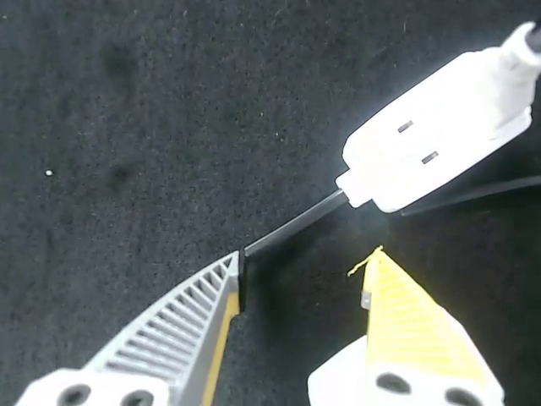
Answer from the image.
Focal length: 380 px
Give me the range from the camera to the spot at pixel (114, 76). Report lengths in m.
Approximately 0.152 metres.

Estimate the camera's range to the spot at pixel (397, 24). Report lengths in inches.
Approximately 5.6 inches.

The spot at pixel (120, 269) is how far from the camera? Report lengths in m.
Approximately 0.144 metres.

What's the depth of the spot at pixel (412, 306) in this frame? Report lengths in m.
Approximately 0.097 metres.

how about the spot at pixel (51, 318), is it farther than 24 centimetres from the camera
No.

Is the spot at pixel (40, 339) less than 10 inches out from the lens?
Yes.

